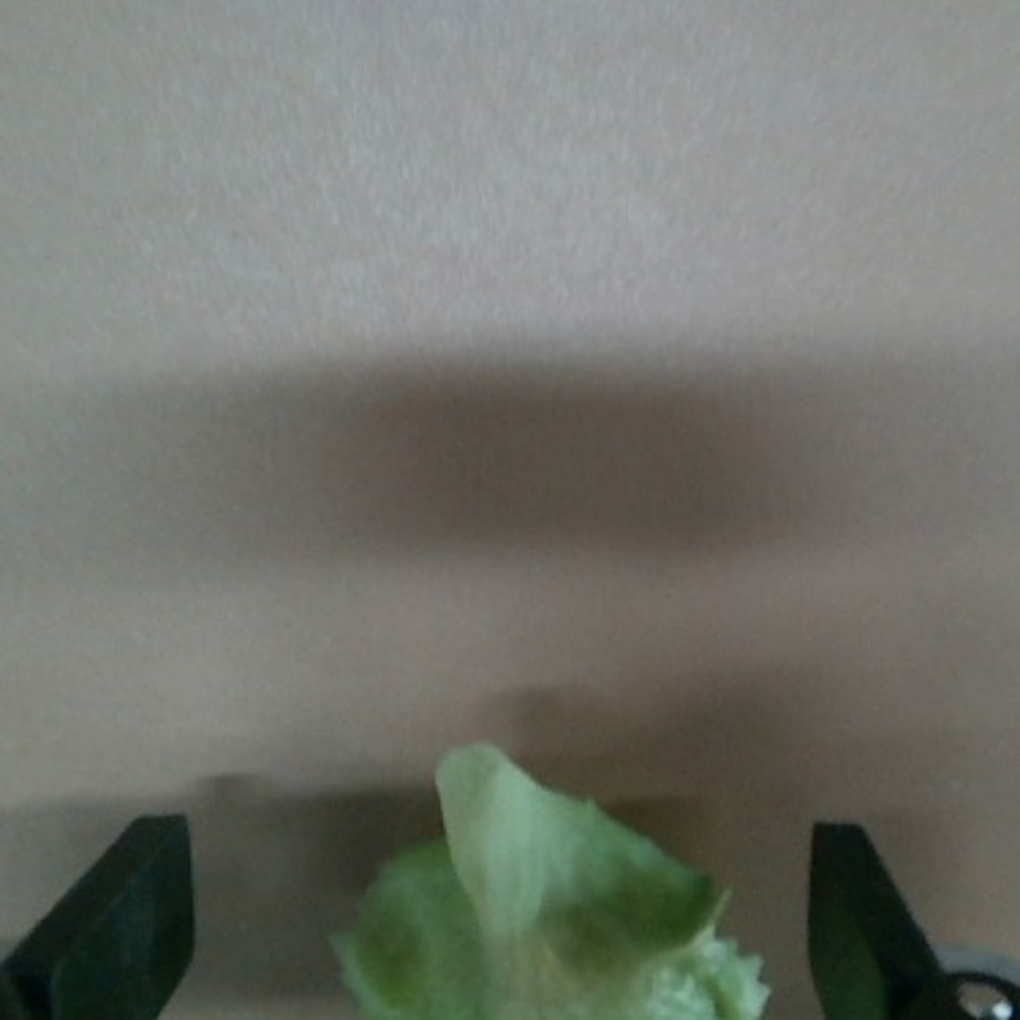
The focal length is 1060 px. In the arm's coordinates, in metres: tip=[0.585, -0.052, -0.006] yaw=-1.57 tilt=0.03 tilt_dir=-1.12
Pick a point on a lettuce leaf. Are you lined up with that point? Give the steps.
Lettuce leaf: pixel (534, 958)
Spot straight below the gripper: (511, 849)
Offset right in the picture ≈ 0.004 m
Offset up in the picture ≈ -0.004 m
Picture right, in the arm's axes = (cos(yaw), sin(yaw)) = (cos(-1.57), sin(-1.57)) = (0.001, -1.000)
Picture up, in the arm's axes = (-sin(yaw), cos(yaw)) = (1.000, 0.001)
Move = offset right * picture right + offset up * picture up = 0.004 * (0.001, -1.000) + (-0.004) * (1.000, 0.001) = (-0.004, -0.004) m
Target = tip + move = (0.585, -0.052) + (-0.004, -0.004) = (0.581, -0.056) m
Distance to move = sqrt((-0.004)^2 + (-0.004)^2) = 0.006 m
Lined up (within 0.02 m)? 0.006 < 0.02, so yes
